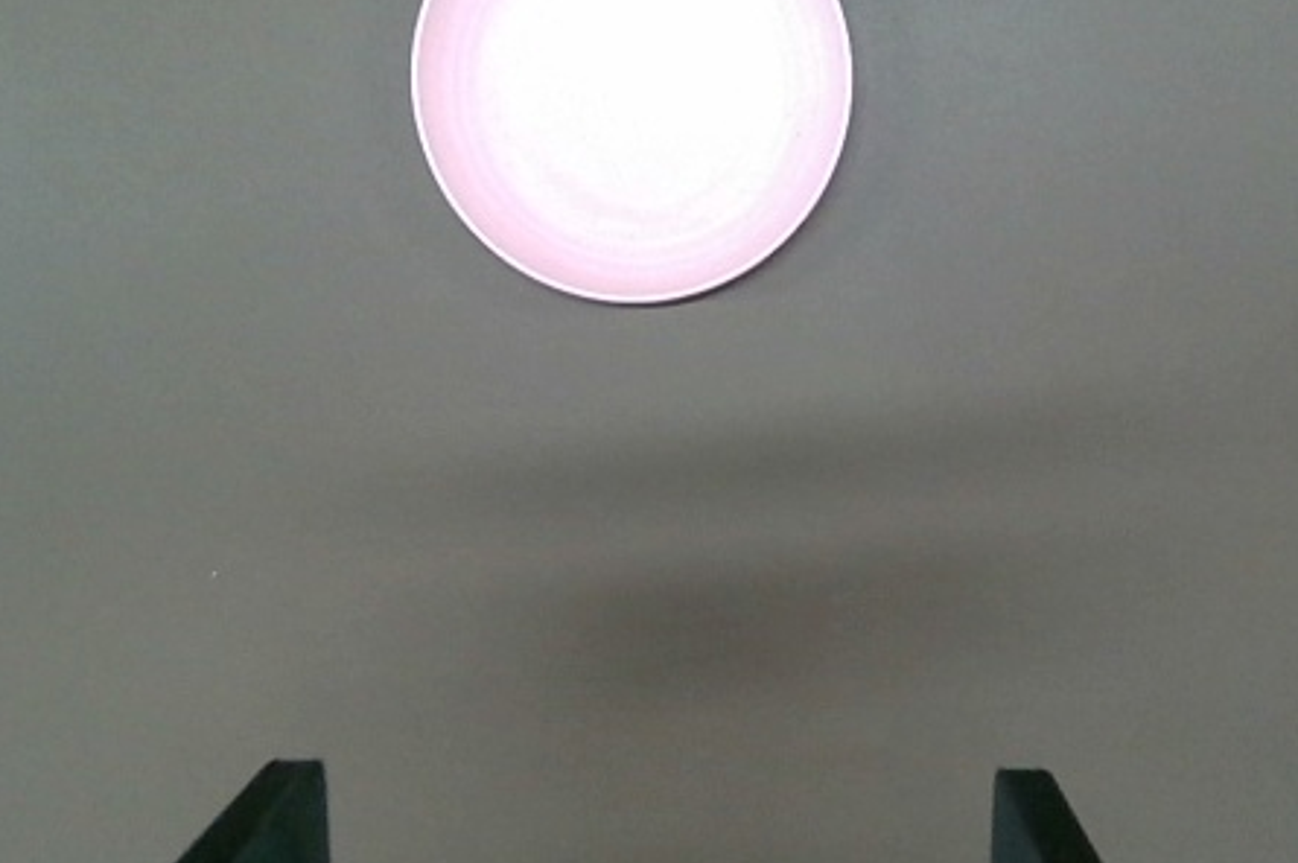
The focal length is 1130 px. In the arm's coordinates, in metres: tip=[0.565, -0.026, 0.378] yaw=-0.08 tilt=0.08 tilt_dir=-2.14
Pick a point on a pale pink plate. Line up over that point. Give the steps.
Pale pink plate: pixel (631, 42)
Going straight down, the gripper lands at: (744, 366)
Error right in the image ≈ -0.049 m
Error up in the image ≈ 0.152 m
Image right, in the arm's axes = (cos(yaw), sin(yaw)) = (cos(-0.08), sin(-0.08)) = (0.997, -0.080)
Image up, in the arm's axes = (-sin(yaw), cos(yaw)) = (0.080, 0.997)
Move = error right · image right + error up · image up = -0.049 · (0.997, -0.080) + 0.152 · (0.080, 0.997) = (-0.037, 0.155) m
New position = tip + move = (0.565, -0.026) + (-0.037, 0.155) = (0.528, 0.129) m
Length of the move = √((-0.037)² + 0.155²) = 0.159 m
Lined up to begin with (within 0.02 m)? 0.159 ≥ 0.02, so no
